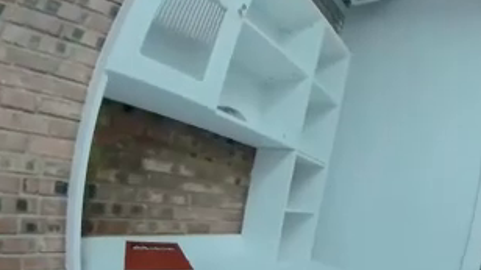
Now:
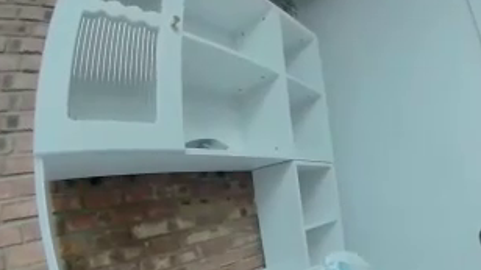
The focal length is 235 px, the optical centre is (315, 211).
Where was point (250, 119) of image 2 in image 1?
[271, 105]
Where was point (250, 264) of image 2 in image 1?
[228, 227]
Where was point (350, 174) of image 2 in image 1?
[339, 181]
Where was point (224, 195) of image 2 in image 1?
[226, 160]
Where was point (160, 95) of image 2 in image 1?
[211, 62]
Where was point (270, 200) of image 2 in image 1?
[264, 178]
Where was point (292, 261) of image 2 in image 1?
[265, 235]
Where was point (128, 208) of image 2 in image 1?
[146, 141]
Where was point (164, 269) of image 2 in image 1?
[156, 203]
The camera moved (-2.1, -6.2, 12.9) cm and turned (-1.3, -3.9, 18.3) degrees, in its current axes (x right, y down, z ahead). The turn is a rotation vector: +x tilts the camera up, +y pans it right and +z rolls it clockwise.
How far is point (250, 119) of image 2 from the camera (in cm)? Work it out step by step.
Same point in image 1: (271, 105)
Lens distortion: too large to triangulate
Depth by eye ≈ 87.4 cm
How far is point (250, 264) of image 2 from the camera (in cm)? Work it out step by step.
Same point in image 1: (228, 227)
Lens distortion: small
With the camera's turn undone = (228, 227) rotated by (1.3, 3.9, -18.3) degrees = (254, 245)
Disparity in y = 245 - 264 = -19 px
Pixels from centre = 245 - 211 = 34 px
Depth = (focal length · move down - pixels from centre · move ahead) / disparity = (235 · (-6.2) - 34 · 12.9) / (-19) = (-1457 - 438.6) / (-19) = -1895.6 / (-19) = 99.8 cm
